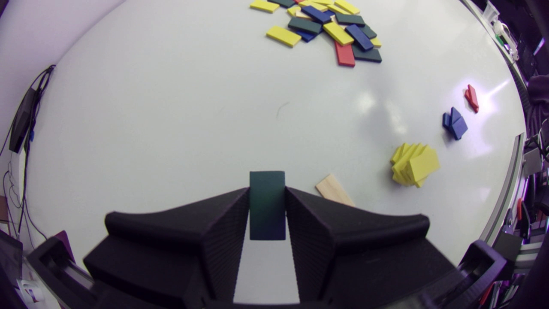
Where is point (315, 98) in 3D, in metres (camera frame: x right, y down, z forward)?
(0.053, -0.045, 0.200)

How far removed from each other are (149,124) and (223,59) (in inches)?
4.77

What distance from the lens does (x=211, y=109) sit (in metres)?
0.20

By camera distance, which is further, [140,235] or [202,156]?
[202,156]

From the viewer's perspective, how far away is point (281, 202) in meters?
0.13

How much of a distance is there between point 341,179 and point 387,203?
0.06m

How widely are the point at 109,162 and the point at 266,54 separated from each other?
0.25m

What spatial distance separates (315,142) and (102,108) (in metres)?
0.31

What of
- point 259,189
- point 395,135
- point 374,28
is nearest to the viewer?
point 259,189

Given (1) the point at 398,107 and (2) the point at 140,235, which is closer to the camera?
(2) the point at 140,235

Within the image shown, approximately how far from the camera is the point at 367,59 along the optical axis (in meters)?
0.21

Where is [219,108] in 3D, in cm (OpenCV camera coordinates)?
(-4.9, -3.4, 20.3)

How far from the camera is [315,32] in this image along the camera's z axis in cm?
21.8

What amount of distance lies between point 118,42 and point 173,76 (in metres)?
0.22

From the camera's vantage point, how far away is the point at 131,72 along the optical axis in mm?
235

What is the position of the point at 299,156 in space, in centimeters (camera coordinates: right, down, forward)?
(3.1, 1.5, 18.2)

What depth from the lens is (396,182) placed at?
16.6 cm

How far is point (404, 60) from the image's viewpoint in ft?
0.70

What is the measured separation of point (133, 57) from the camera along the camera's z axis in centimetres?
24.6

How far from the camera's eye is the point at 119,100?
0.724 ft

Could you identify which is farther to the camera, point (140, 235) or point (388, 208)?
point (388, 208)

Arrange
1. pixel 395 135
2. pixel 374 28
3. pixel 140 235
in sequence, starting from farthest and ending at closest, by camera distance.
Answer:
pixel 374 28, pixel 395 135, pixel 140 235
